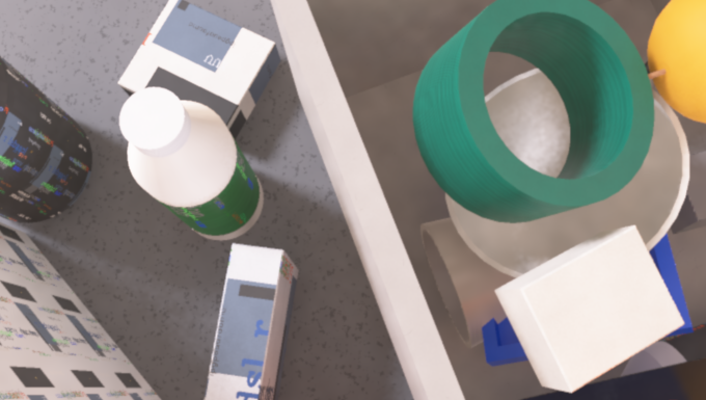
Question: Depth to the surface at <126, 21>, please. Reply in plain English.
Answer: The depth is 52.2 cm.

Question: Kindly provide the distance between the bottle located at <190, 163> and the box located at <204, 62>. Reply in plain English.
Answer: approx 14.0 cm

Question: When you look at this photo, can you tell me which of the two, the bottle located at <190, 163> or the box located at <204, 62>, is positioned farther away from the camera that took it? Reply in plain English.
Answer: The box is further away.

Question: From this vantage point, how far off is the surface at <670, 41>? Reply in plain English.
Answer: About 33.7 cm from the camera.

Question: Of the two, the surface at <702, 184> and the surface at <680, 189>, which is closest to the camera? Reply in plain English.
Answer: I'd say the surface at <680, 189>.

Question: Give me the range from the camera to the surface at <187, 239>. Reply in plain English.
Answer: Estimated at 48.1 cm.

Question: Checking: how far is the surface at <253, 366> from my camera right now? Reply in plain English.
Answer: Roughly 38.9 cm.

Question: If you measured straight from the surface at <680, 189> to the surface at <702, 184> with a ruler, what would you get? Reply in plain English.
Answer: Around 9.9 cm, point to point.

